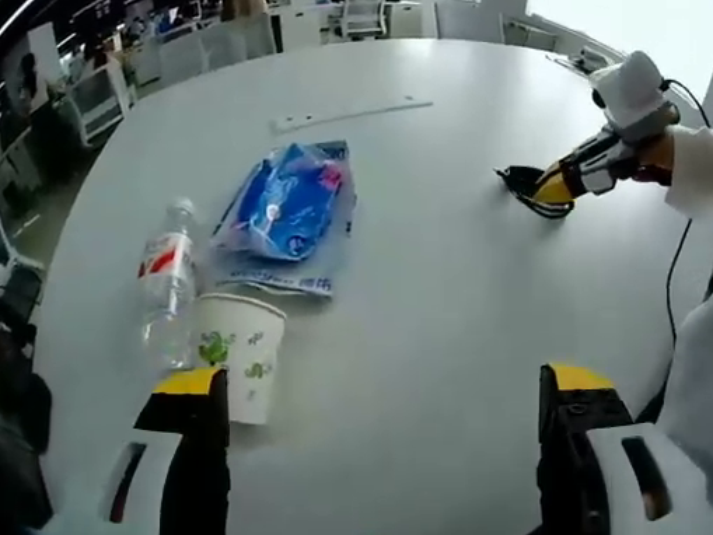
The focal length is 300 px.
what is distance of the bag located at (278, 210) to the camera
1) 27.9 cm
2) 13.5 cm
1) 27.9 cm
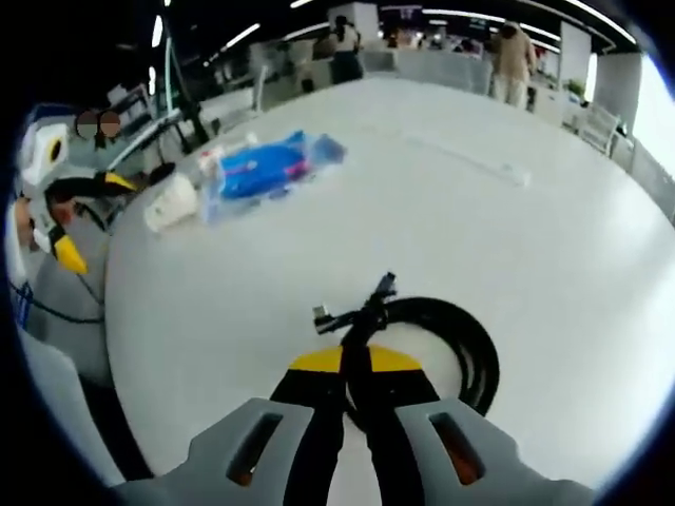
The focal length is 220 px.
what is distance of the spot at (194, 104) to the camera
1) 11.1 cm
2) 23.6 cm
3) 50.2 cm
3) 50.2 cm
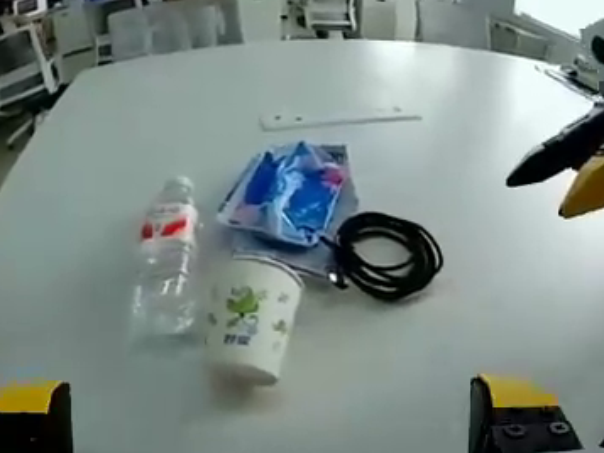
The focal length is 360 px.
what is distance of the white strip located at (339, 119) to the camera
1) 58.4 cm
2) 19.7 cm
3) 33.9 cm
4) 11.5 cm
1) 58.4 cm
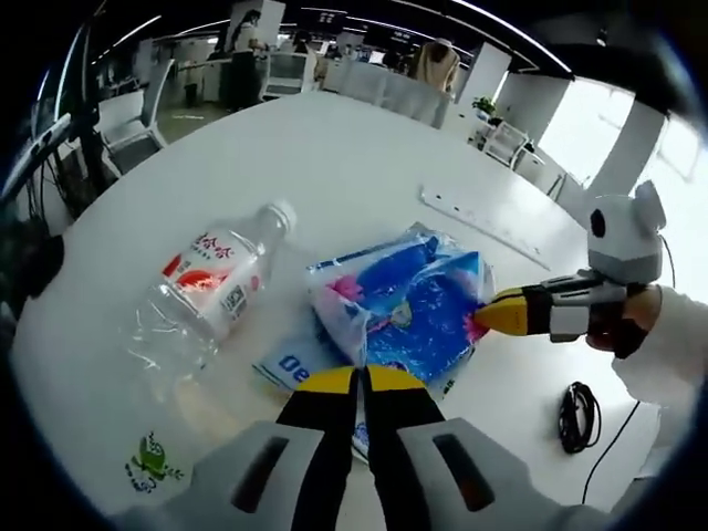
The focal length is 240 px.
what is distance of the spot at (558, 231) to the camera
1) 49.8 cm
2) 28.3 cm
1) 49.8 cm
